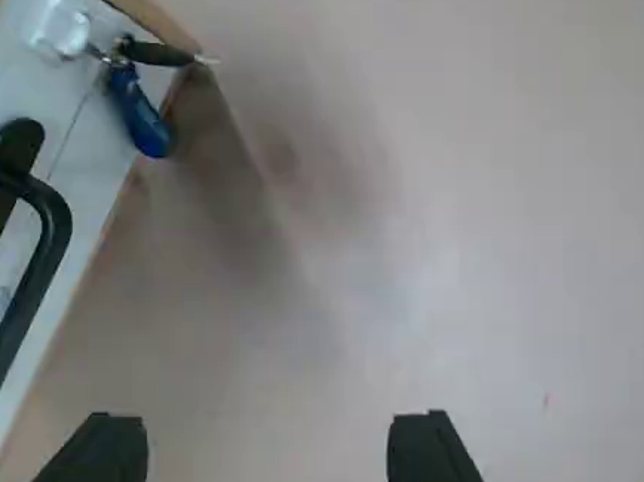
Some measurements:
Relative to the camera, is the small key at (x=141, y=125) farther off than the white hook at (x=66, y=30)? (Y/N) Answer: Y
Estimate how far from the lens pixel (x=459, y=180) is. Give it in cm. Reply in plain English. Answer: It's roughly 37 cm from the lens.
For the log: distance between the white hook at (x=66, y=30) and the small key at (x=141, y=125)? Give it in cm. Reply in plain English. Answer: roughly 10 cm
How far from the camera would you say pixel (x=554, y=370) is? Give it in cm. Reply in plain English. Answer: It's 38 cm away.
How far is pixel (x=301, y=200) from me, looking through this camera? Give it in cm. Reply in plain English. Answer: It's about 37 cm away.
How far off is pixel (x=261, y=430) from whoever took this picture? Give it in cm. Reply in plain English. Answer: About 39 cm from the camera.
Please report the distance between the lens and pixel (x=500, y=389). Give it in cm. Reply in plain English. Answer: The depth is 38 cm.
